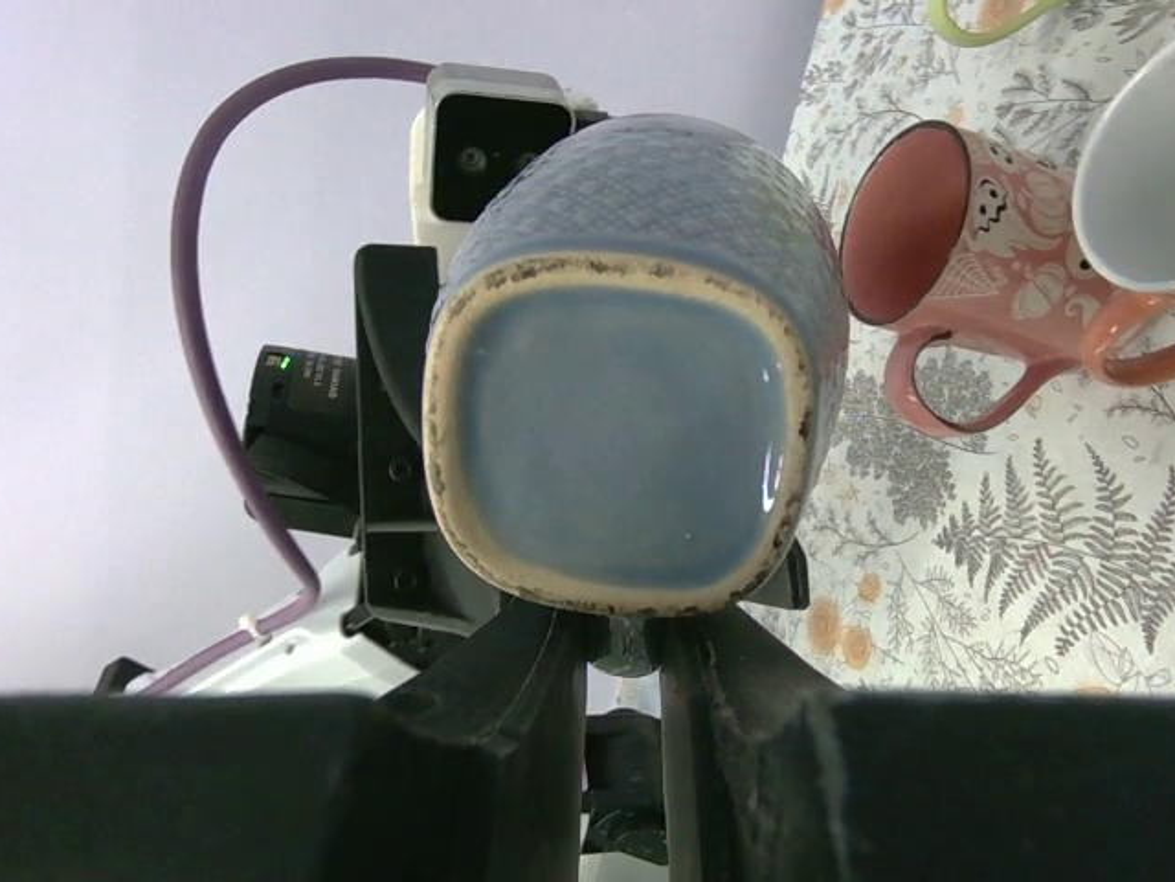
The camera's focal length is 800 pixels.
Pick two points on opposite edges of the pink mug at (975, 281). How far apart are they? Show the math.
True size ≈ 13.1 cm
Edges: (916, 124), (1022, 404)
Size in pixels = √((1022 - 916)² + (404 - 124)²) = 299 px
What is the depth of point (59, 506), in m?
0.67
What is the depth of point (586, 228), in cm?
8.3
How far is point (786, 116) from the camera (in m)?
0.76
